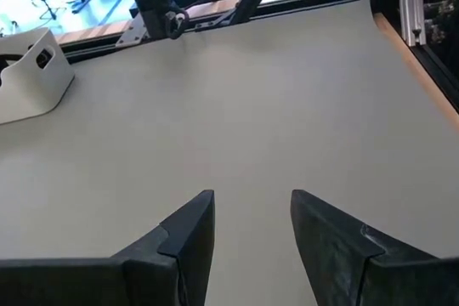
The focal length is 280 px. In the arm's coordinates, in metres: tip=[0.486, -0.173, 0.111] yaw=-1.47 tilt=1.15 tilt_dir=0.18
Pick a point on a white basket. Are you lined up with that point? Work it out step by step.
White basket: pixel (26, 97)
Spot straight below the gripper: (271, 296)
Offset right in the image ≈ -0.312 m
Offset up in the image ≈ 0.272 m
Image right, in the arm's axes = (cos(yaw), sin(yaw)) = (cos(-1.47), sin(-1.47)) = (0.101, -0.995)
Image up, in the arm's axes = (-sin(yaw), cos(yaw)) = (0.995, 0.101)
Move = offset right × image right + offset up × image up = -0.312 × (0.101, -0.995) + 0.272 × (0.995, 0.101) = (0.239, 0.338) m
New position = tip + move = (0.486, -0.173) + (0.239, 0.338) = (0.725, 0.165) m
Distance to move = √(0.239² + 0.338²) = 0.414 m
Lined up (within 0.02 m)? 0.414 ≥ 0.02, so no
